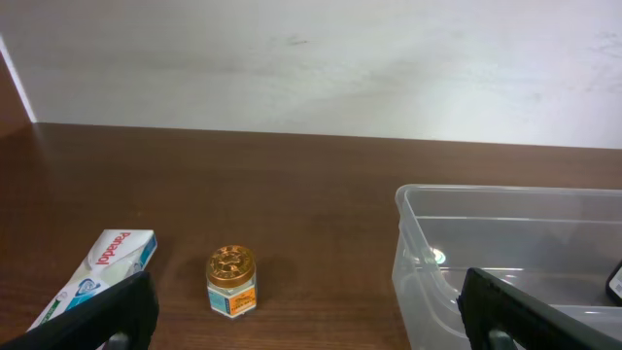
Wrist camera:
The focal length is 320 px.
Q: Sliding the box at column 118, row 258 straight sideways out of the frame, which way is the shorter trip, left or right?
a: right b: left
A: b
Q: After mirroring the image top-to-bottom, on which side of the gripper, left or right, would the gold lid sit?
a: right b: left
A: b
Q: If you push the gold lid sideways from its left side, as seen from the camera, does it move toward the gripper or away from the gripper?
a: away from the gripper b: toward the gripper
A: b
